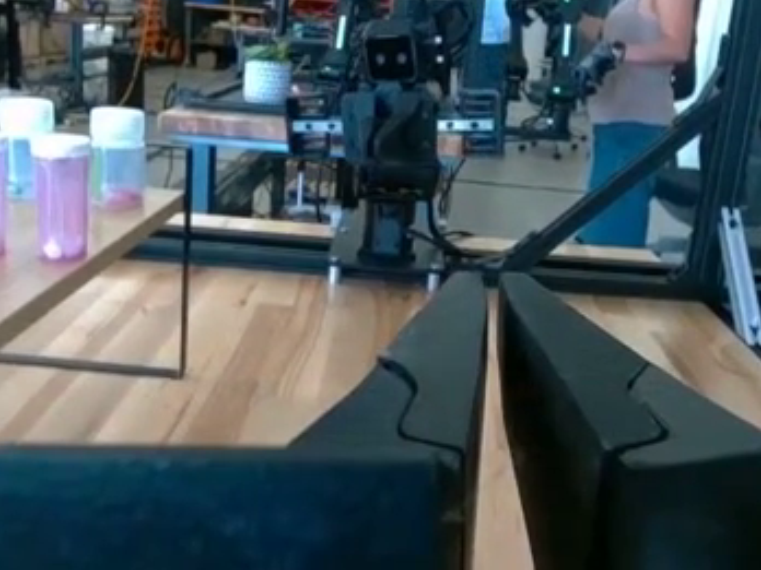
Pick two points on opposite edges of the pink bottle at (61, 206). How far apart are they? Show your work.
Physical span: about 6.2 cm
Opposite edges: (61, 134), (61, 258)
Span in pixels = 258 - 134 = 124 px
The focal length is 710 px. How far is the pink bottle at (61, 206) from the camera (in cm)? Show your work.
Distance = focal length * physical span / span in pixels = 710 * 6.2 / 124 = 35.5 cm
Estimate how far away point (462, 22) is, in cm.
68.0
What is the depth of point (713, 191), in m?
0.76
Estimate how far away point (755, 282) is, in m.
0.80
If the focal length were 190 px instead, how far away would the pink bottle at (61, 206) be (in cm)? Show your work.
Distance = focal length * physical span / span in pixels = 190 * 6.2 / 124 = 9.5 cm
